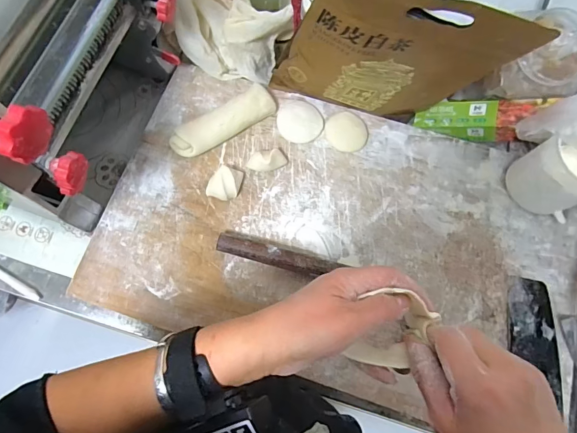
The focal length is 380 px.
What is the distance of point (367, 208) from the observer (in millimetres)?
546

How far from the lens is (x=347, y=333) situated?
26.9cm

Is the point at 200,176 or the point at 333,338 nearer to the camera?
the point at 333,338

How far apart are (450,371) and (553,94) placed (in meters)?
0.445

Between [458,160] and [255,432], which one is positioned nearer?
[255,432]

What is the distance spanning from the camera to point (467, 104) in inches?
22.36

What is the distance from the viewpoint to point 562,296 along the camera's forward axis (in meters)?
0.531

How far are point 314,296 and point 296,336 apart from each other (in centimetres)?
3.2

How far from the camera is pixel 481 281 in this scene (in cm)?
52.5

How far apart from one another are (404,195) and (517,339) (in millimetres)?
226

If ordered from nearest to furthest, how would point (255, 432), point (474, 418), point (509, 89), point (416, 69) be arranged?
point (474, 418) → point (255, 432) → point (416, 69) → point (509, 89)

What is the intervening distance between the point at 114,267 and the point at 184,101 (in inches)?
10.63

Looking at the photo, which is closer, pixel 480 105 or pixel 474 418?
pixel 474 418

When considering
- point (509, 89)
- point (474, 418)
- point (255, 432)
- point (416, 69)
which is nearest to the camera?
point (474, 418)

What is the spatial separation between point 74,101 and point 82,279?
22.8cm

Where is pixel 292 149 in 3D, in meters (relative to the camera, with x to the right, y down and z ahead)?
(0.005, -0.101, 0.563)

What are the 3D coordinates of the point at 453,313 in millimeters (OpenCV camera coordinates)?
(213, 126, 518)

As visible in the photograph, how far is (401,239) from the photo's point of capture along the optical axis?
53.8 centimetres

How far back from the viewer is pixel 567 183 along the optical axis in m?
0.471

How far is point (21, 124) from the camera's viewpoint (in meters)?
0.266

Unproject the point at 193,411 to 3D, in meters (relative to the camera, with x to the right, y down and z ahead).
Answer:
(-0.066, 0.133, 0.262)

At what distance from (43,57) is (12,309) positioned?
1.035 meters

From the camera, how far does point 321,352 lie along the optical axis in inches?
10.51
